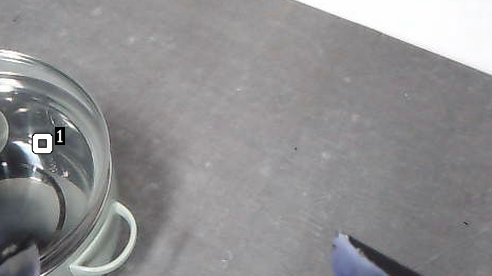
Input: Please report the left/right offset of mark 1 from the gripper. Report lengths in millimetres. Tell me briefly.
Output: Approximately 157 mm left.
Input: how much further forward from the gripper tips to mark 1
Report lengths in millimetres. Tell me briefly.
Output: 375 mm forward.
